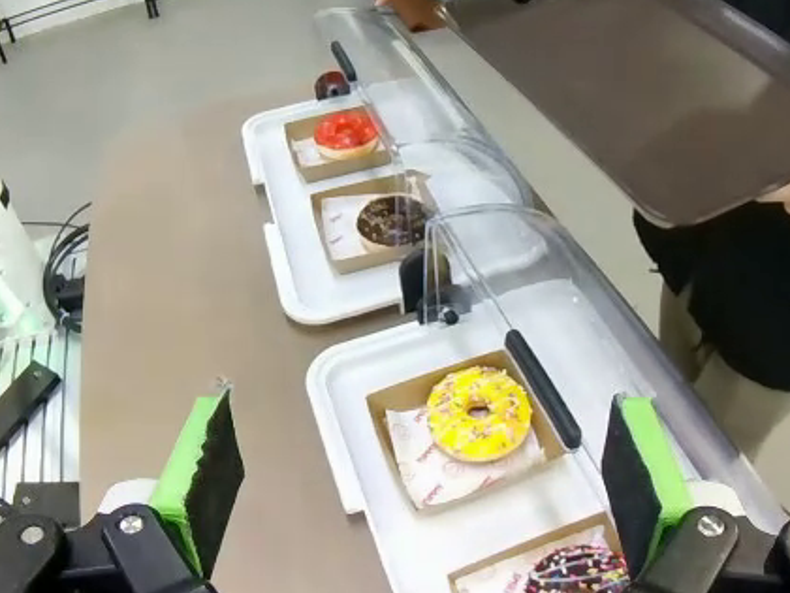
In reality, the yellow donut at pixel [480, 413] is 9 cm wide.
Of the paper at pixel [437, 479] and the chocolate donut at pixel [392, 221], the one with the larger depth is the chocolate donut.
